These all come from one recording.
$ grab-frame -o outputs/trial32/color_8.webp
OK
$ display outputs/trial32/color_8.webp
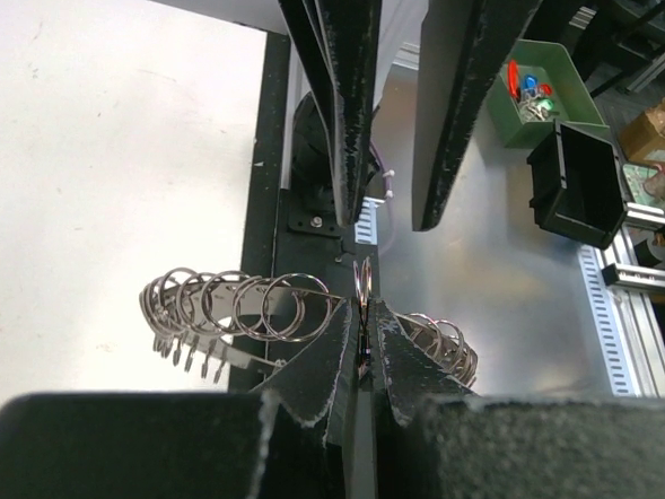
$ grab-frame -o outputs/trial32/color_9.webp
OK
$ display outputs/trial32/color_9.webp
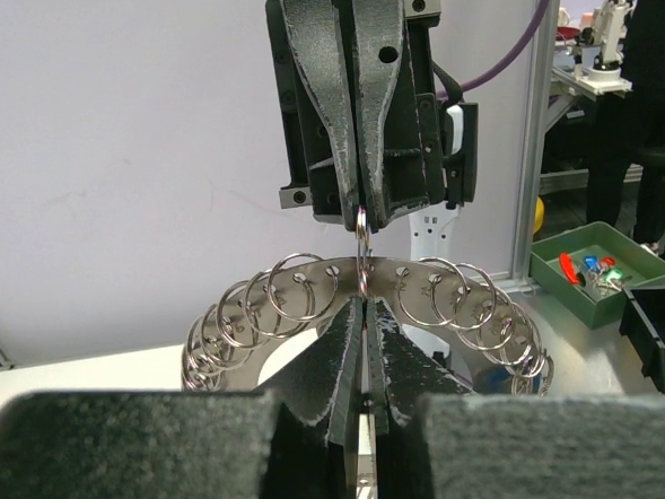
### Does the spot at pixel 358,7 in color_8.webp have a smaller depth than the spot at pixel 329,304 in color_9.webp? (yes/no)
yes

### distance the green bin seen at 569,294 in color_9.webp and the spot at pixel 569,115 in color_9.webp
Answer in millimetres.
1891

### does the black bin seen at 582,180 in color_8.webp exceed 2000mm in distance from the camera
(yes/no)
no

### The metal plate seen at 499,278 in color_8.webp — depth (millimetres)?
661

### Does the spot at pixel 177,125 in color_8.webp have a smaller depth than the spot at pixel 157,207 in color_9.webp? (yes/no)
yes

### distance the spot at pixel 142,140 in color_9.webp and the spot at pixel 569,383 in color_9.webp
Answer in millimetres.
746

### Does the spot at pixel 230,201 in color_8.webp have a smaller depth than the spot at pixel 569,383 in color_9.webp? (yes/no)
yes

